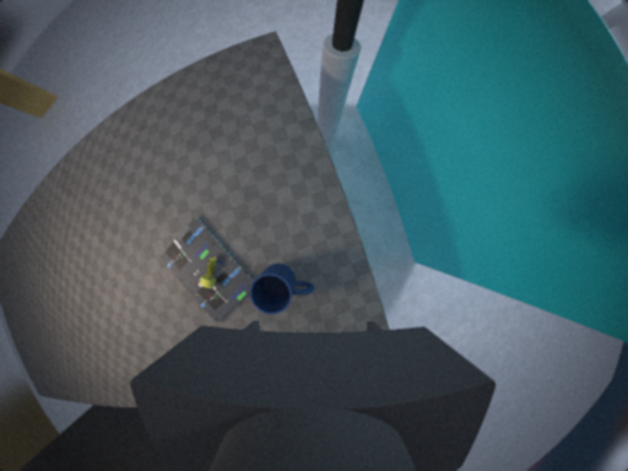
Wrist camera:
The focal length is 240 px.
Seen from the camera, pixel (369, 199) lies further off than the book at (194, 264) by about 68.0cm.
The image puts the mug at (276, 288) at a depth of 47.0cm.
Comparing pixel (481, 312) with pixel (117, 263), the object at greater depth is pixel (481, 312).
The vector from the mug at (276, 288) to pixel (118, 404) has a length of 74.4cm.
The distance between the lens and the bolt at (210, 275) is 43.8cm.
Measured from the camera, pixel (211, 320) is 47.5cm away.
